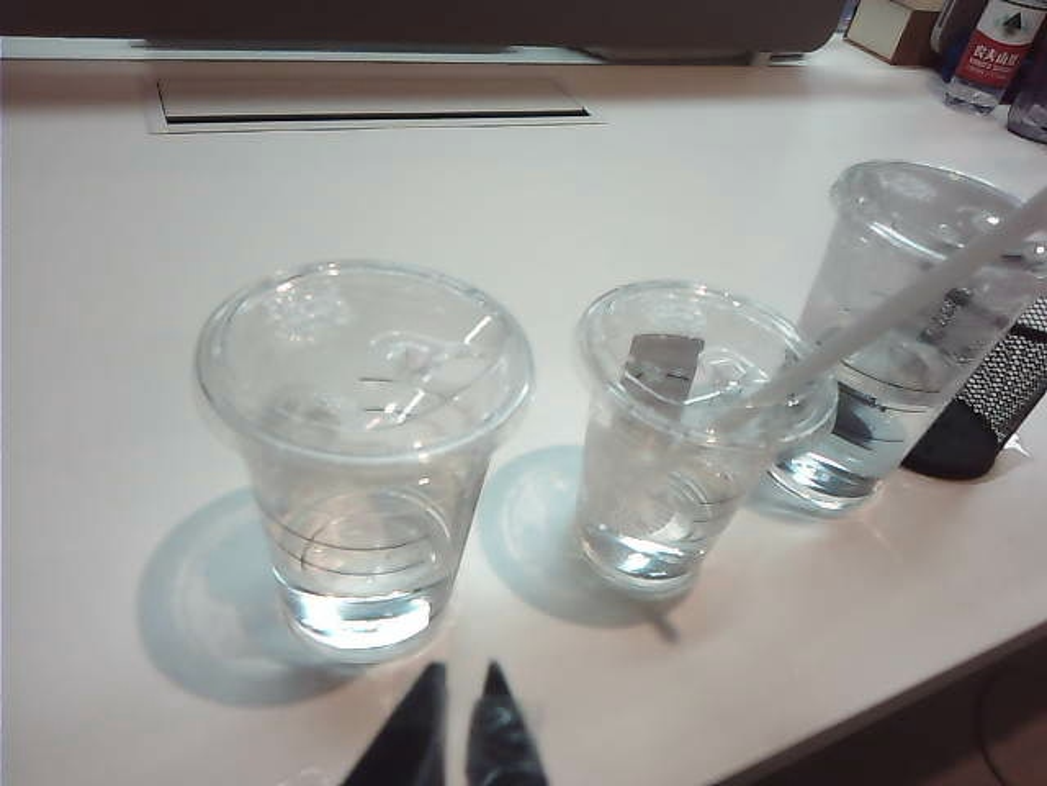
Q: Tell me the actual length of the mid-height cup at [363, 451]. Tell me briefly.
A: My estimate is 12.3 cm.
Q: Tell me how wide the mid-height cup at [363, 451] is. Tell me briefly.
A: Maybe 8.7 cm.
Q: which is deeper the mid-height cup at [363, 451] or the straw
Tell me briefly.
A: That's the straw.
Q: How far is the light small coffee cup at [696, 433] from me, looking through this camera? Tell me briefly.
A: Roughly 23.8 cm.
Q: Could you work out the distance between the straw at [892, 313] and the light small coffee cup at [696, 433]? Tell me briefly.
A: It's about 6.8 cm.
